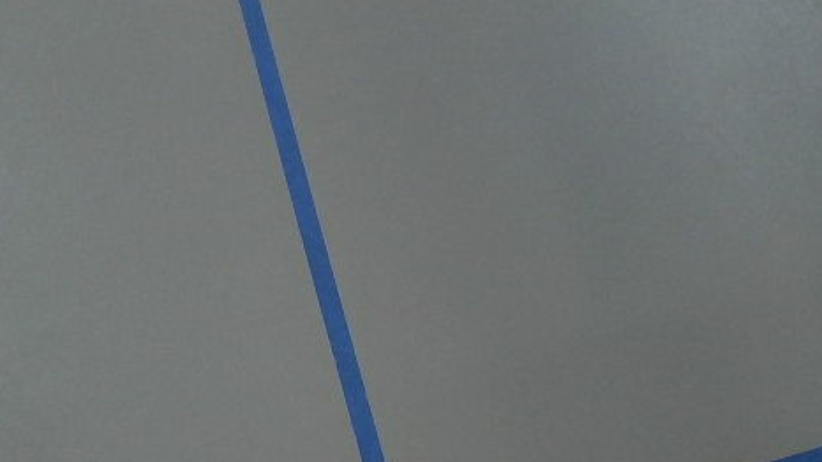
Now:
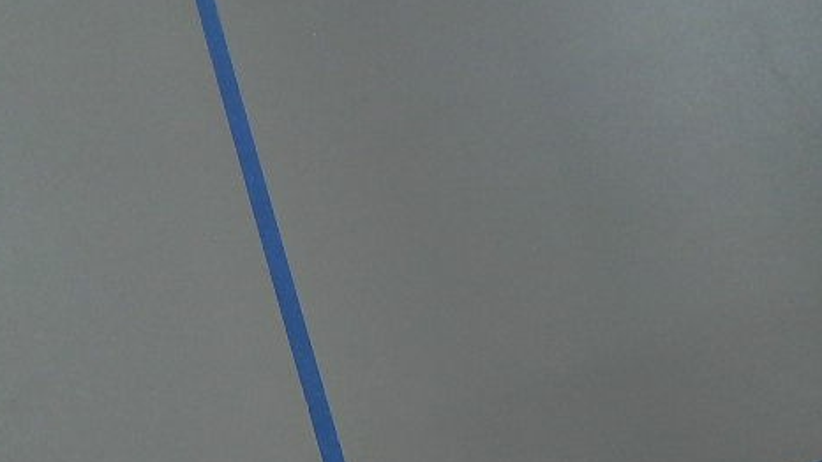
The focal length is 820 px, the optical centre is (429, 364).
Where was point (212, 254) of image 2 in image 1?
[237, 201]
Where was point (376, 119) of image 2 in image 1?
[411, 62]
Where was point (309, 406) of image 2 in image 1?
[337, 363]
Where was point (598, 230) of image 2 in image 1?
[643, 186]
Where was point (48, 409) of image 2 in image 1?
[63, 360]
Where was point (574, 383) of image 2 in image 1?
[614, 346]
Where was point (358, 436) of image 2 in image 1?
[388, 395]
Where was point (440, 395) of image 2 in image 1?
[473, 355]
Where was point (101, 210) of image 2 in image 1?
[120, 152]
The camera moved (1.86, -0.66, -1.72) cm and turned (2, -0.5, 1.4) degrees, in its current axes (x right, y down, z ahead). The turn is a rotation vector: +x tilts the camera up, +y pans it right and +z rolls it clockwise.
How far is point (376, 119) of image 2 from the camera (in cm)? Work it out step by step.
Same point in image 1: (411, 62)
Lens distortion: small
Without the rotation = (411, 62) rotated by (-2, 0.5, -1.4) degrees = (411, 95)
Parallax in x = 411 − 376 = 35 px
Pixels from centre = 411 − 429 = -18 px
Depth = (focal length × move right − pixels from centre × move ahead) ÷ parallax = (820 × 1.86 − (-18) × (-1.72)) ÷ 35 = (1525.2 − 30.96) ÷ 35 = 1494.24 ÷ 35 = 42.7 cm
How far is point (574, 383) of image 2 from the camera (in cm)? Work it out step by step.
Same point in image 1: (614, 346)
Lens distortion: small
Without the rotation = (614, 346) rotated by (-2, 0.5, -1.4) degrees = (621, 370)
Parallax in x = 621 − 574 = 47 px
Pixels from centre = 621 − 429 = 192 px
Depth = (focal length × move right − pixels from centre × move ahead) ÷ parallax = (820 × 1.86 − 192 × (-1.72)) ÷ 47 = (1525.2 − (-330.24)) ÷ 47 = 1855.44 ÷ 47 = 39.5 cm
